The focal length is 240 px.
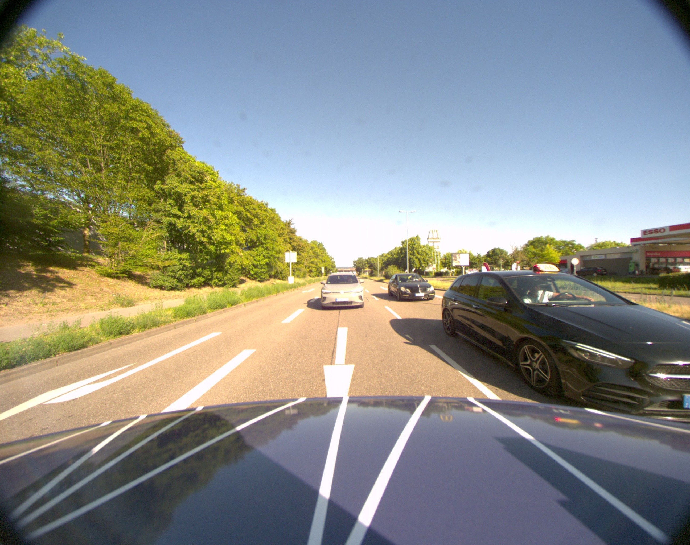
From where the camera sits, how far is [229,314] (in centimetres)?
1111

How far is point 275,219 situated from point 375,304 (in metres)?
25.7

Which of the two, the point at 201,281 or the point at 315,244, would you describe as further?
the point at 315,244

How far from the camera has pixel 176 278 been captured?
14693 mm

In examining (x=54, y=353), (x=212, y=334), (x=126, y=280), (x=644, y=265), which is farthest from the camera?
(x=644, y=265)

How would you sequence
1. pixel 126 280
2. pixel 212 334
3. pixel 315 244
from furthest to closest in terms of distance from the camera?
pixel 315 244 > pixel 126 280 > pixel 212 334

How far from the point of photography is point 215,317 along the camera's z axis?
9.90 metres

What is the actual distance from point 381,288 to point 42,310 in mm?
21416

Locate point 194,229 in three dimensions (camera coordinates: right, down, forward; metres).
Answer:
(-8.50, -2.55, 13.59)

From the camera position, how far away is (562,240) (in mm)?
63134

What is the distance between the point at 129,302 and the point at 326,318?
909 centimetres

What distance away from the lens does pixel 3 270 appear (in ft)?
31.6

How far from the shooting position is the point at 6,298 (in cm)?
830

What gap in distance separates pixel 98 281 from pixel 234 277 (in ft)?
30.0

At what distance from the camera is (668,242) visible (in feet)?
111

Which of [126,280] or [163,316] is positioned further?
[126,280]

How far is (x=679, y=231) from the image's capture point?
25.3m

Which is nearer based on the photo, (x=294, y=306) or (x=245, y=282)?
(x=294, y=306)

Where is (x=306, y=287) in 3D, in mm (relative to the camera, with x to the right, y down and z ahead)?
(-5066, 1555, 30400)

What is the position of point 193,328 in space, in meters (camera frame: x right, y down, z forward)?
(-5.26, 1.82, 8.34)

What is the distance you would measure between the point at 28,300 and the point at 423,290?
16.0 meters

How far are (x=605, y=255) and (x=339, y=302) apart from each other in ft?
168

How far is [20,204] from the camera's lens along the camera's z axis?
34.2ft
